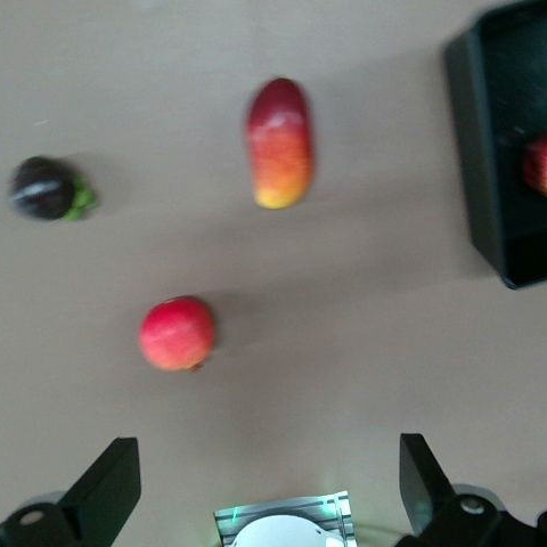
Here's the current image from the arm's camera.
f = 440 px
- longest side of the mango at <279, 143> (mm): 114
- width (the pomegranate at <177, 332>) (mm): 82
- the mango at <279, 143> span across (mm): 62
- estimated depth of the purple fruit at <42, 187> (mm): 411
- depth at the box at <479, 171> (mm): 411
